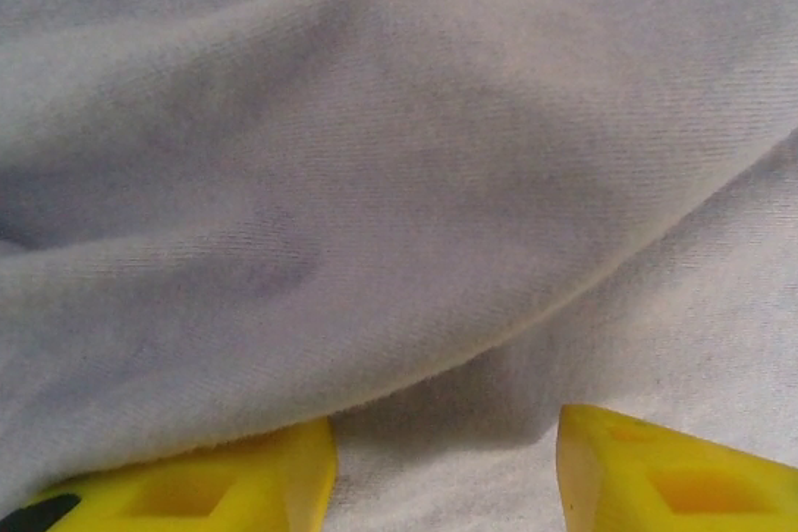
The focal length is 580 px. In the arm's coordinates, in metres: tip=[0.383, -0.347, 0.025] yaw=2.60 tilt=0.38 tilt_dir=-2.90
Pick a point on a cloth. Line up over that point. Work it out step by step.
Cloth: pixel (459, 151)
Spot straight below the gripper: (439, 433)
Gap right in the image: about 0.002 m
Gap up in the image: about 0.045 m
Image right, in the arm's axes = (cos(yaw), sin(yaw)) = (cos(2.60), sin(2.60)) = (-0.857, 0.516)
Image up, in the arm's axes = (-sin(yaw), cos(yaw)) = (-0.516, -0.857)
Move = gap right * image right + gap up * image up = 0.002 * (-0.857, 0.516) + 0.045 * (-0.516, -0.857) = (-0.025, -0.038) m
Goal = tip + move = (0.383, -0.347) + (-0.025, -0.038) = (0.358, -0.385) m
Length of the move = sqrt((-0.025)^2 + (-0.038)^2) = 0.045 m
Lined up before moving (within 0.02 m)? 0.045 >= 0.02, so no
